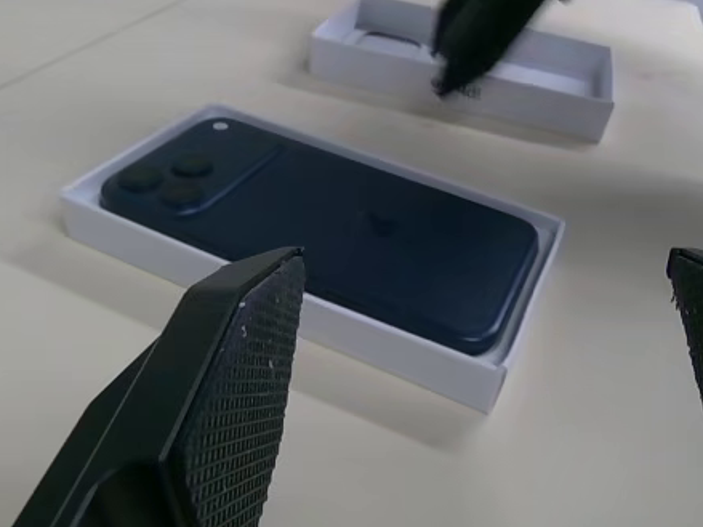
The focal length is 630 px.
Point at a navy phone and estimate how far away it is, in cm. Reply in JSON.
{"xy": [404, 252], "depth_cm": 22.2}
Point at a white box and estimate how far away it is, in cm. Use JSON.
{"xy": [471, 380], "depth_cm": 19.1}
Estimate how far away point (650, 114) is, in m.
0.408
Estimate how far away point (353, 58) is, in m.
0.359
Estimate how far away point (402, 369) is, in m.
0.202
